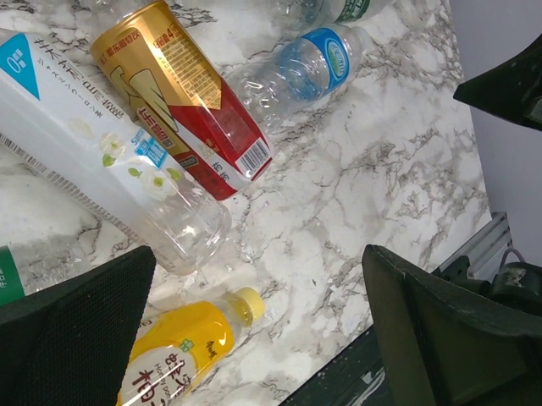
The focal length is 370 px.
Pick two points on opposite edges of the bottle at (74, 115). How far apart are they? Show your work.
True size ~ 6.2 cm
Edges: (33, 168), (98, 86)
Size in pixels = sqrt((98 - 33)**2 + (168 - 86)**2) = 105 px
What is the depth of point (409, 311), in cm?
10.2
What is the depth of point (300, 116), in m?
0.411
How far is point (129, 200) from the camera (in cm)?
22.5
